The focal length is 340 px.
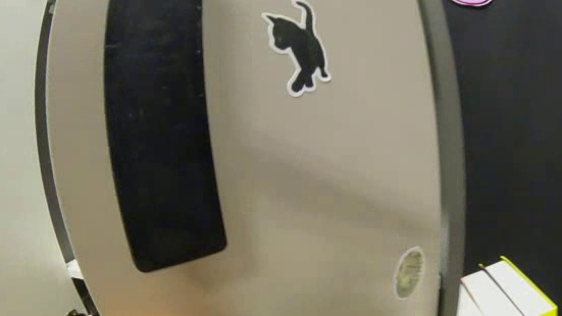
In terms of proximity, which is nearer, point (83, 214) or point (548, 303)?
point (83, 214)

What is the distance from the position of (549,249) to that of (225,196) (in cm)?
90.9

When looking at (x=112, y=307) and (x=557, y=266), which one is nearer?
(x=112, y=307)

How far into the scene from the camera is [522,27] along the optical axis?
64.1 centimetres

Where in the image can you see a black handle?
(164, 90)

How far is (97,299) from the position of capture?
0.10 metres

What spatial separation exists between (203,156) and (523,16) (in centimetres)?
96.1

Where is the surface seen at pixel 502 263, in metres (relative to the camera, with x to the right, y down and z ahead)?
(0.360, 0.193, 0.422)

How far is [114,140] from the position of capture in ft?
0.36

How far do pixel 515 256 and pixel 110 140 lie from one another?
91.6 cm

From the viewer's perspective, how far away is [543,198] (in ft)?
2.08

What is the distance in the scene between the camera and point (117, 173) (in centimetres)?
11.1

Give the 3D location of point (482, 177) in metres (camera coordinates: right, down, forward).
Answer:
(0.488, 0.049, 0.687)

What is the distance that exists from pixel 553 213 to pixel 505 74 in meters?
0.43

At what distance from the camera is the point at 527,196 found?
0.65 meters

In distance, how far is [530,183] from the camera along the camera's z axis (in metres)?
0.65

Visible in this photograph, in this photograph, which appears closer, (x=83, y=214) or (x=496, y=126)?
(x=83, y=214)

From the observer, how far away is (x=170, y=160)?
125 millimetres
